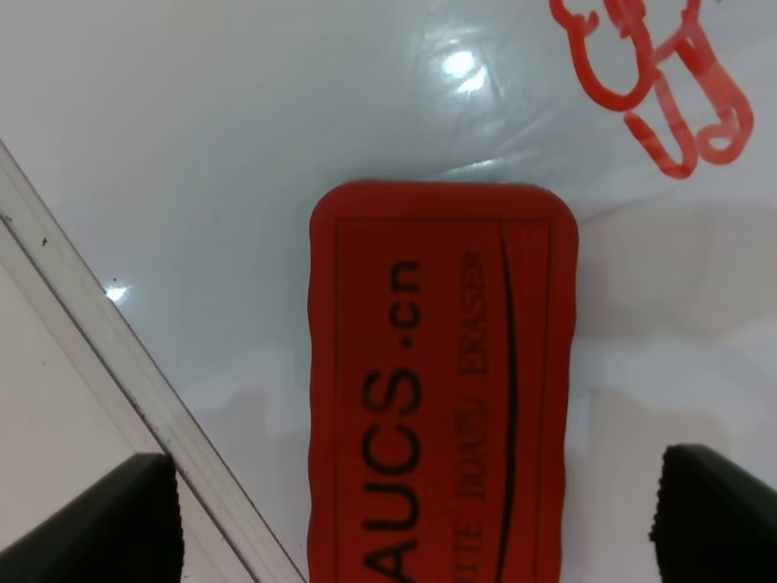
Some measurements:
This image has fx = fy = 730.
The eraser at pixel (442,378) is located 1.5 in from the end effector's fingertips.
